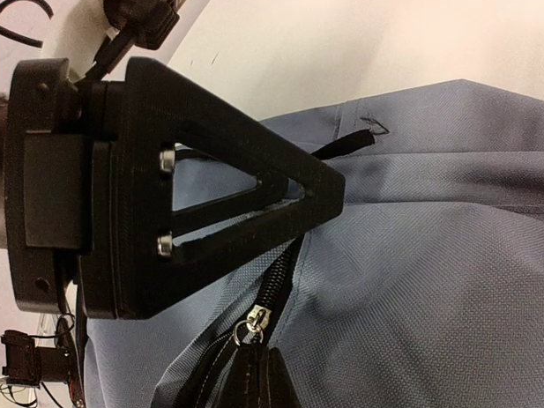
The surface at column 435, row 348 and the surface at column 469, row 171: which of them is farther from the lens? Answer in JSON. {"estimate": "surface at column 469, row 171"}
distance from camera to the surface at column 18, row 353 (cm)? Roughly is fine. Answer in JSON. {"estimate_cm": 30}
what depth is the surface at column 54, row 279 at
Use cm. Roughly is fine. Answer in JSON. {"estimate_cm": 6}
